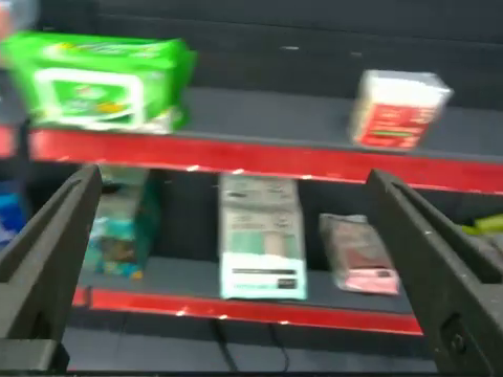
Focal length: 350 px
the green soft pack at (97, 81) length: 19.6 cm.
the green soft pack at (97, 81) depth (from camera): 38.3 cm.
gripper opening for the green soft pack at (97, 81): 11.1 cm.
